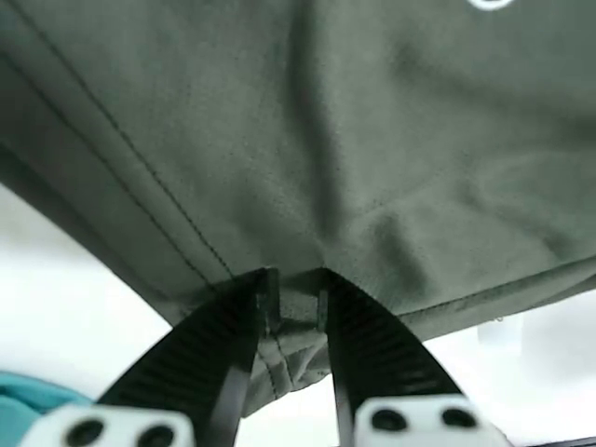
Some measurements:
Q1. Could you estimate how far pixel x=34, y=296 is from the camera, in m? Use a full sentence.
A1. Along the camera's viewing axis, pixel x=34, y=296 is 0.124m out.

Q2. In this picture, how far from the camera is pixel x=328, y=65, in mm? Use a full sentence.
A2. Pixel x=328, y=65 has a depth from the camera of 95mm.

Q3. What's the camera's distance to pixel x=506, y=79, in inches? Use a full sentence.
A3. The camera sees pixel x=506, y=79 at a depth of 4.2in.

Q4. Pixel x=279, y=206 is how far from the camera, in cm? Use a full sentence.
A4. From the viewpoint of this photo, pixel x=279, y=206 is 11.4cm away.

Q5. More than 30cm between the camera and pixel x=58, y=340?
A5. Nope

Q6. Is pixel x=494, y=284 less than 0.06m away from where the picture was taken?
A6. Nope

